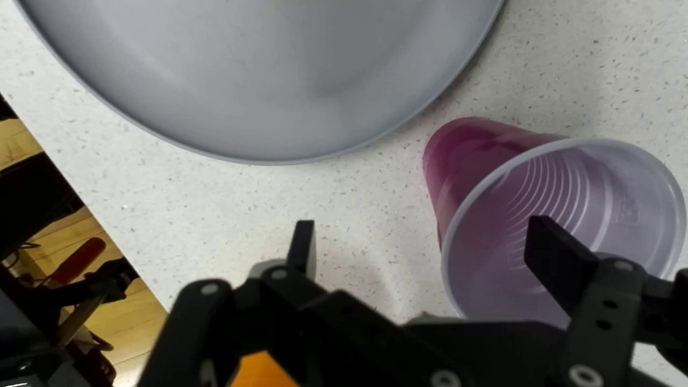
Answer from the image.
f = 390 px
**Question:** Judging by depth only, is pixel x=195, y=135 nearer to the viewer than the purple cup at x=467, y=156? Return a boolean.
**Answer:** false

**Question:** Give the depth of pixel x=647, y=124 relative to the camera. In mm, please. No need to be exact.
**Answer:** Pixel x=647, y=124 sits about 255 mm away.

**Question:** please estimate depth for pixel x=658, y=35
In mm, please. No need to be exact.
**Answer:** 234 mm.

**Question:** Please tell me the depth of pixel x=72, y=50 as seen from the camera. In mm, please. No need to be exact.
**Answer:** It's 214 mm away.

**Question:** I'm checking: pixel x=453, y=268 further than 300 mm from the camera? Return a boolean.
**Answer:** false

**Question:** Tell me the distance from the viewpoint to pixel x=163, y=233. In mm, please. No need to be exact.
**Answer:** Depth: 271 mm.

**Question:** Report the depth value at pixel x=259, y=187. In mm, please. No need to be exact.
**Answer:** 260 mm or so.

